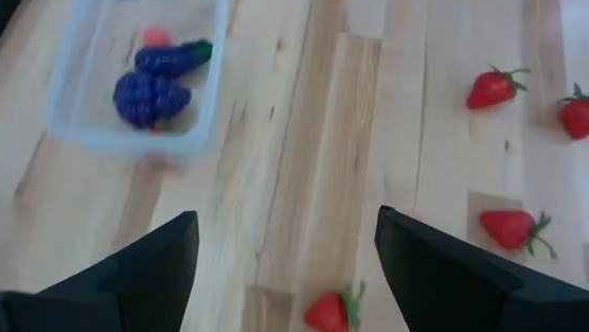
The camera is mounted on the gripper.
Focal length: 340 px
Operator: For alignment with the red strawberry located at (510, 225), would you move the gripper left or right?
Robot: right
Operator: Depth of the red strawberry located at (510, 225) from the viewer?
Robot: around 10.3 inches
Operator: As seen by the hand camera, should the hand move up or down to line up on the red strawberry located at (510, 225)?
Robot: down
